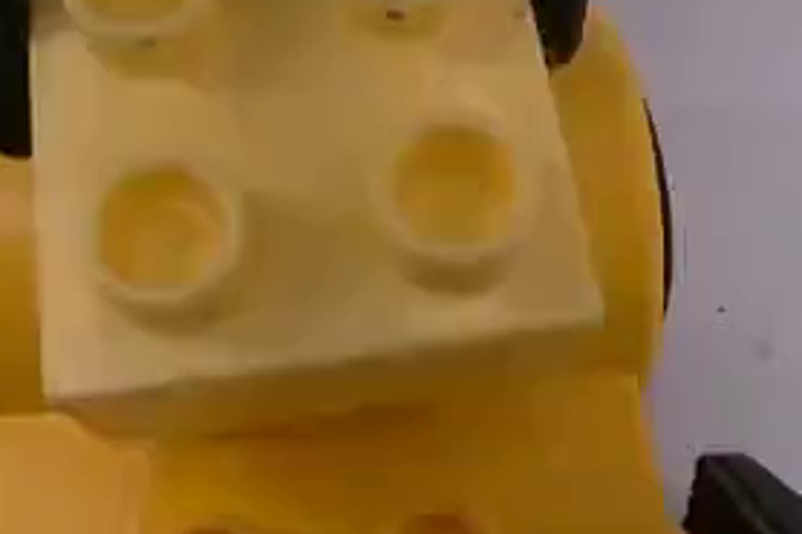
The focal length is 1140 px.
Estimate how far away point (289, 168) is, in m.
0.075
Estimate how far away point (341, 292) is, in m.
0.073
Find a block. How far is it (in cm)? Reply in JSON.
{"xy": [304, 191], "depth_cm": 7.5}
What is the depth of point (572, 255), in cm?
7.4
